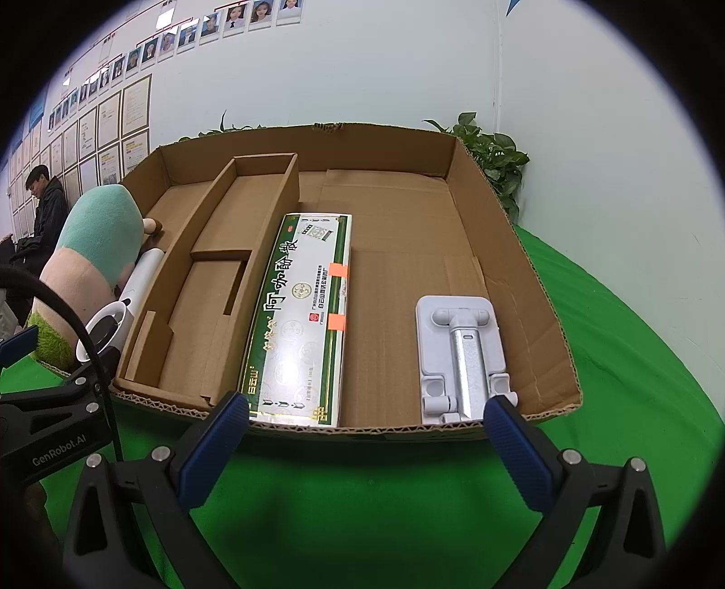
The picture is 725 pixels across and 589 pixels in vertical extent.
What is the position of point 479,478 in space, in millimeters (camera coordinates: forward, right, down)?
(150, 78, 113)

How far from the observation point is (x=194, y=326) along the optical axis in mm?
174

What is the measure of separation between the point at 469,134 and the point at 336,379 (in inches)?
42.45

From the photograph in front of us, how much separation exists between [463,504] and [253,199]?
1.000ft

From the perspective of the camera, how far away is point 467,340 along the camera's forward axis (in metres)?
0.18

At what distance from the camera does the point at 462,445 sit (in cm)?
17.1

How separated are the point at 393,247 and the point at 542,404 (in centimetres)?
19.5

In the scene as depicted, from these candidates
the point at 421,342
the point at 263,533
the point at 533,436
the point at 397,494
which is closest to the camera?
the point at 533,436

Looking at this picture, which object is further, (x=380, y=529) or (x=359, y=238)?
(x=359, y=238)

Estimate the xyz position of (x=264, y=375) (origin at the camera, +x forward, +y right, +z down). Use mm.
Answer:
(148, -56, 37)

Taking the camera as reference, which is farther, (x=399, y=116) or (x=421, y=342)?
(x=399, y=116)

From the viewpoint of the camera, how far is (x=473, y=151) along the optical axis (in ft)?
2.68

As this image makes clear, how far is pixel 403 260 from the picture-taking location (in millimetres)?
249

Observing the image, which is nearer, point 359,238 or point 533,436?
point 533,436

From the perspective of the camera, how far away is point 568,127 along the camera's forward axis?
50.5 cm

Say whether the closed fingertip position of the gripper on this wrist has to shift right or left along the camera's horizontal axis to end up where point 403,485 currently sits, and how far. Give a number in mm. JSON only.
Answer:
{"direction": "right", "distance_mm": 24}

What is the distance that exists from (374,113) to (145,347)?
3.985ft

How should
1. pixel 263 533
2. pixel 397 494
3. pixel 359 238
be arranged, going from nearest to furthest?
pixel 263 533, pixel 397 494, pixel 359 238

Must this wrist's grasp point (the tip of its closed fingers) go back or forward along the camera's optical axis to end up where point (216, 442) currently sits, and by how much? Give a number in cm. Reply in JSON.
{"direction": "back", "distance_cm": 5.4}

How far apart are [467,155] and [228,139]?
0.32 meters

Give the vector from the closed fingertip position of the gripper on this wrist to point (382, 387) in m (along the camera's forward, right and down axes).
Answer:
(0.052, 0.012, 0.015)

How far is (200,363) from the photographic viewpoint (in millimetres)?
160

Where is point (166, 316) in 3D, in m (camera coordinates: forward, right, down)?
(0.170, -0.147, 0.004)

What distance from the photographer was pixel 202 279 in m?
0.20

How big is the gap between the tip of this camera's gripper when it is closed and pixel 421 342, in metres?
0.07

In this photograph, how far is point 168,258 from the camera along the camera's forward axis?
6.63 inches

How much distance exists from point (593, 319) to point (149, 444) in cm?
56.2
